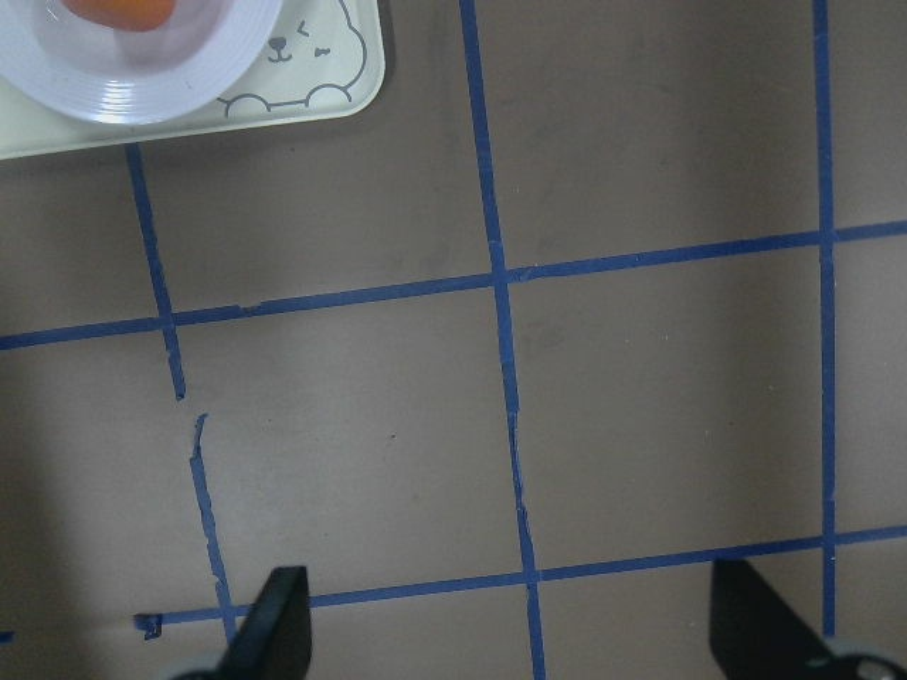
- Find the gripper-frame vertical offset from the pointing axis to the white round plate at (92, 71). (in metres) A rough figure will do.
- 0.21 metres up.
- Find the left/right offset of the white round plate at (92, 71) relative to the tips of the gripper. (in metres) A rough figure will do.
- 0.26 metres left.
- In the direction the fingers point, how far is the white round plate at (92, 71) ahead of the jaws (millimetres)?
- Around 300 millimetres.
